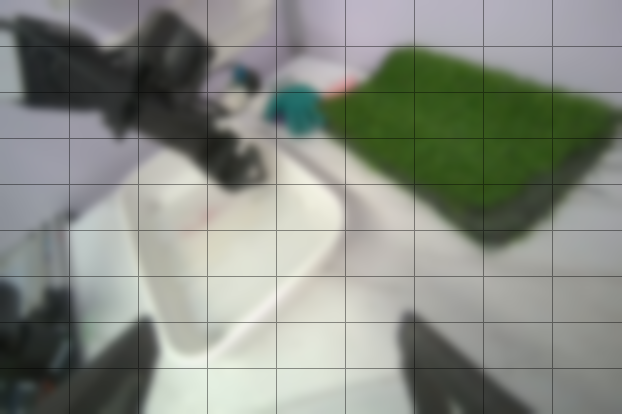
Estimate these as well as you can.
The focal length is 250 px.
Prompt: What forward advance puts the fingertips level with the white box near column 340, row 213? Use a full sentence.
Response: Ignoring sideways offset, the white box near column 340, row 213 is ahead of the fingertips along the tool axis by 19.0 cm.

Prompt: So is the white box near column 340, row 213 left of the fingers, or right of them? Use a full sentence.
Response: In this image, the white box near column 340, row 213 sits on the gripper's right.

